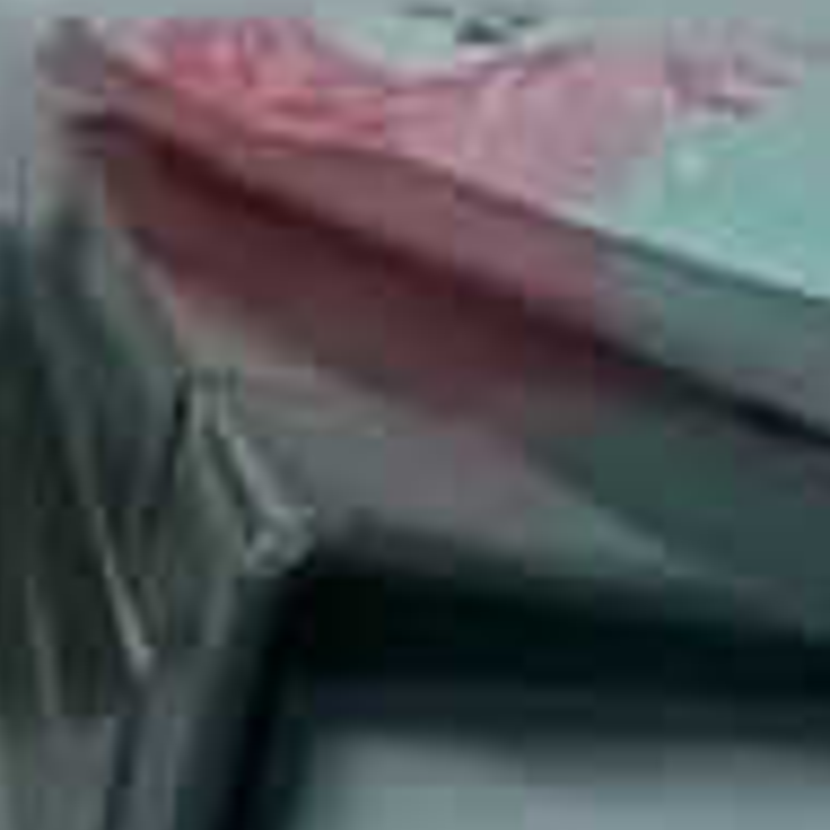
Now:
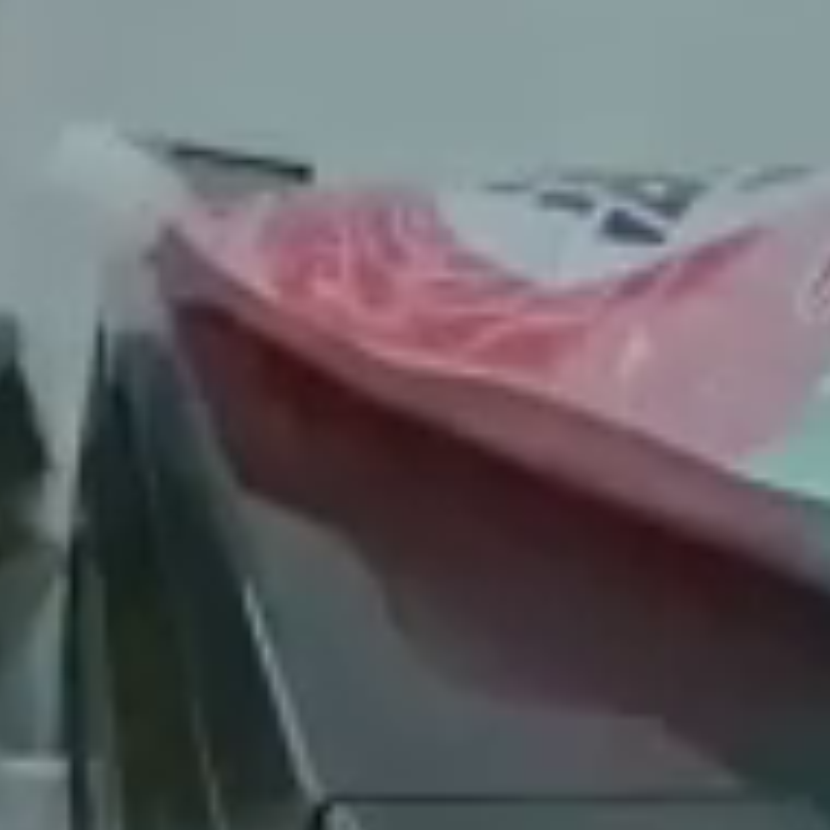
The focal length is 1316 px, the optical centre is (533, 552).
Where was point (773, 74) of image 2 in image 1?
[641, 7]
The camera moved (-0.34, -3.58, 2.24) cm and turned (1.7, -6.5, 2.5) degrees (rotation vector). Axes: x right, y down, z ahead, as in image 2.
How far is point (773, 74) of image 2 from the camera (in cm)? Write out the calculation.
Match in image 1: (641, 7)
Lens distortion: too large to triangulate
Depth: about 84.7 cm
